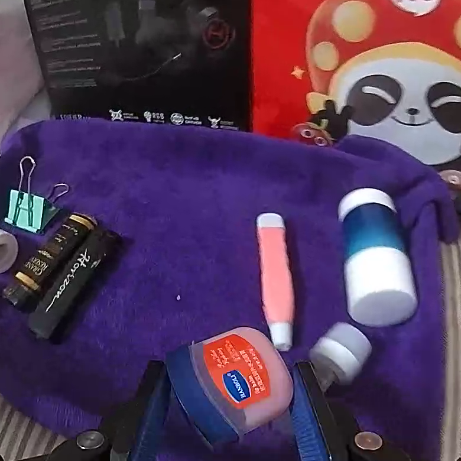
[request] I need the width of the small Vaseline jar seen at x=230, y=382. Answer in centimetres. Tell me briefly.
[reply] It measures about 3.5 cm.
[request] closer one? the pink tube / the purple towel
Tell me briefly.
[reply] The pink tube.
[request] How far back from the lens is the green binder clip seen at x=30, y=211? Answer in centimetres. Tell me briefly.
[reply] Roughly 23.1 cm from the viewpoint.
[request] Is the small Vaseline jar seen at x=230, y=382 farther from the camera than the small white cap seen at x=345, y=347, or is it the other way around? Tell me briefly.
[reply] The small white cap is further.
